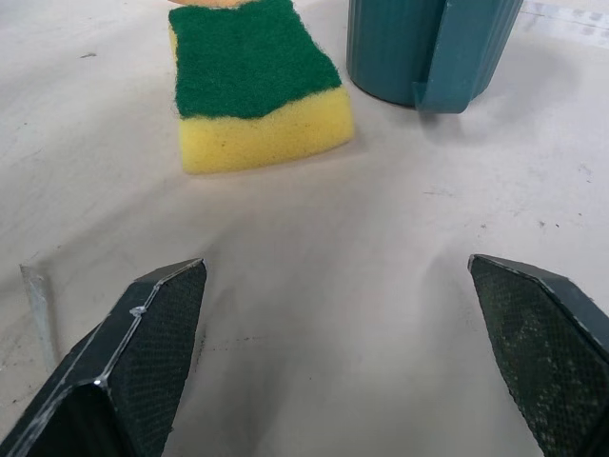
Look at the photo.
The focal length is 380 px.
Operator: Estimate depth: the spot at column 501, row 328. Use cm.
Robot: It's about 8.3cm away.
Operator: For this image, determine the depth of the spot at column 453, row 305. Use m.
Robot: Somewhere near 0.106m.
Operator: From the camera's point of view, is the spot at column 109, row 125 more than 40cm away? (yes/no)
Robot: no
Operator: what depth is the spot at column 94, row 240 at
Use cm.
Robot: I'd estimate 12.2cm.
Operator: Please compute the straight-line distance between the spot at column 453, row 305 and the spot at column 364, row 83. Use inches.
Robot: About 4.2in, straight-line.
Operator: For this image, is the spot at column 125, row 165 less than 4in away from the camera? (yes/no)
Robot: no
